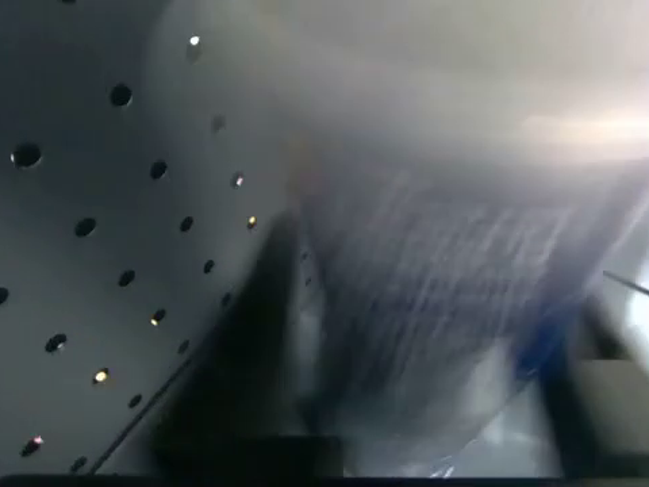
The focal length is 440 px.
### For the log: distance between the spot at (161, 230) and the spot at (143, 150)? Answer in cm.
2.7 centimetres

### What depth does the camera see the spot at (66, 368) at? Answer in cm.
13.7 centimetres

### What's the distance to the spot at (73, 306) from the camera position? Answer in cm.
13.0 centimetres

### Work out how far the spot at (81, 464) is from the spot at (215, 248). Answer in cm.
8.5 centimetres

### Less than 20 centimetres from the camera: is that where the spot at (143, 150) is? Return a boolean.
True

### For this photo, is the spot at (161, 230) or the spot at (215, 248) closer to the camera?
The spot at (161, 230)

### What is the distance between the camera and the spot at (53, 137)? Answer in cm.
10.6 centimetres

